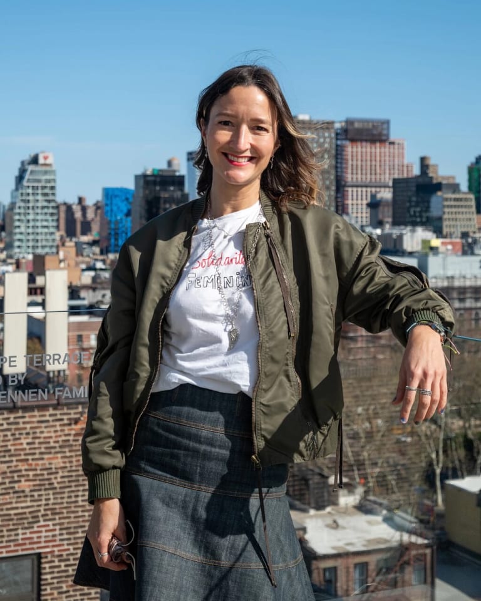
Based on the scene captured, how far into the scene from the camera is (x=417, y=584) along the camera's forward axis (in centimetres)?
408

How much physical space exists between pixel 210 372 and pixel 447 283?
1906 inches

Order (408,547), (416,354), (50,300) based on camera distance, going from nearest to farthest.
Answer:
(416,354)
(408,547)
(50,300)

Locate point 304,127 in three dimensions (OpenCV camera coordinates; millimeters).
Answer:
(144, -388, 1886)

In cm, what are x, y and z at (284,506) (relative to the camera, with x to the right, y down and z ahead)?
(9, 42, 173)

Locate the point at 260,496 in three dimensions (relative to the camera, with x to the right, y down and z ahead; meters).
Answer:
(0.04, 0.38, 1.64)

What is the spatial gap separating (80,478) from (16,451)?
44 cm

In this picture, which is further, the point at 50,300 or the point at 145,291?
the point at 50,300

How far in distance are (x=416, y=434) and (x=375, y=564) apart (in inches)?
120

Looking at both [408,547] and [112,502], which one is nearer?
[112,502]

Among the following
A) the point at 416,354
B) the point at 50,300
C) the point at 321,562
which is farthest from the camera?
the point at 50,300

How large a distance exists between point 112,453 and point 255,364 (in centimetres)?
34

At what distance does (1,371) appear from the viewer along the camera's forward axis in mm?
3236

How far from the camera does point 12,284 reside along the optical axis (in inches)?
214

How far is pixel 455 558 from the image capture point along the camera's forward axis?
385 cm

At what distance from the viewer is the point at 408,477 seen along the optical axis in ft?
32.3

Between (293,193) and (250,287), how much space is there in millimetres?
251

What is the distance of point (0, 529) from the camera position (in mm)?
3377

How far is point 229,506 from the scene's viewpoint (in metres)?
1.65

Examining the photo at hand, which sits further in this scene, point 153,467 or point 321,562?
point 321,562

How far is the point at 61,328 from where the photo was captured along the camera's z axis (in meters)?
3.90

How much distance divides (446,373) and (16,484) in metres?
2.48

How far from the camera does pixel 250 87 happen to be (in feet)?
5.58
